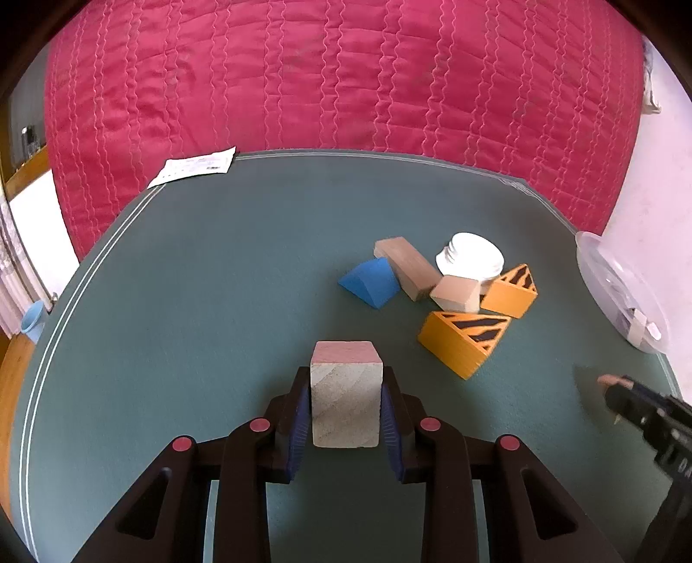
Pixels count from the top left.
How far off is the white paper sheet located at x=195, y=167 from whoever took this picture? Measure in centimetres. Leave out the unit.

34.8

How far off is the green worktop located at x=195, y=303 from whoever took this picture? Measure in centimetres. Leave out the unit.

17.4

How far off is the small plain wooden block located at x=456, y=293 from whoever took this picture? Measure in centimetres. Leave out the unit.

17.3

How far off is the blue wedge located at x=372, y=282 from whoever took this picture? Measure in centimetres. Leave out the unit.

18.1

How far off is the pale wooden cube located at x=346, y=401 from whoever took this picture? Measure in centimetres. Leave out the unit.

10.7

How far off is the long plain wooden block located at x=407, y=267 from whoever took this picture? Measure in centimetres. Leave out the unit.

19.5

